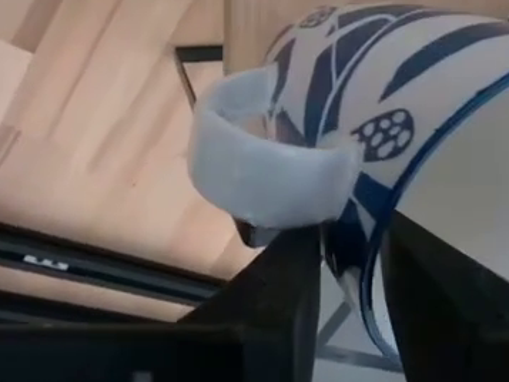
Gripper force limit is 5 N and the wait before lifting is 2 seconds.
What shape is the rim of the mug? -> Round
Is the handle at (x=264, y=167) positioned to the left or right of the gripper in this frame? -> left
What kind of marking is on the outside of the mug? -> Dark blue painted designs on white
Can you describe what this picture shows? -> A white and blue patterned mug is seen close up beside dark gripper fingers, with a light wood-look surface behind it.
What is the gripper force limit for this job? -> The gripper force limit is 5 N.
